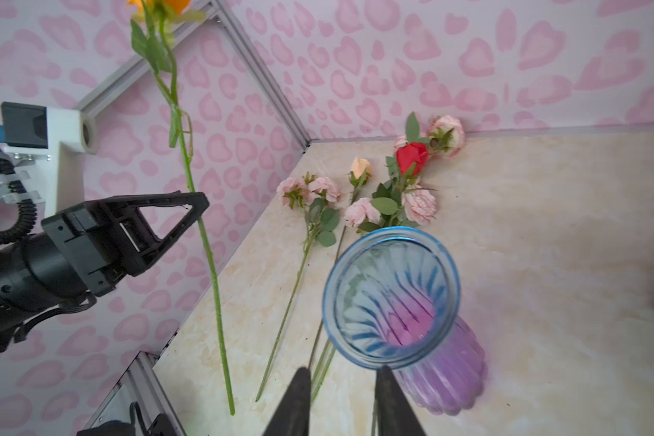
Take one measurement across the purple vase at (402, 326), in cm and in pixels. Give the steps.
Physical size ≈ 8.1 cm
Edges: (337, 349), (458, 308)
Apparent size = √((458 − 337)² + (349 − 308)²) = 128 px
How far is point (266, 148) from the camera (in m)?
0.812
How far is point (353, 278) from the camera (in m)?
0.215
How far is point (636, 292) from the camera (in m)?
0.284
